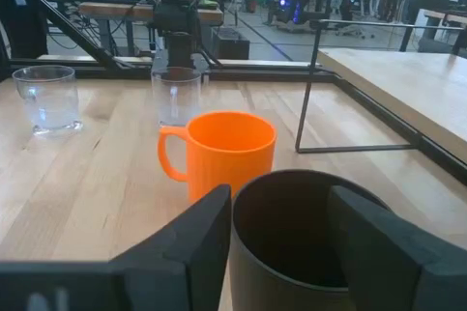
The remaining forward travel before the fingers are even with the black cup at pixel (x=291, y=238) is 5.3 centimetres.
With the gripper as reference, the black cup at pixel (x=291, y=238) sits to the right.
Looking through the wrist camera, the vertical separation between the gripper's forward line and the black cup at pixel (x=291, y=238) is 4.9 centimetres down.
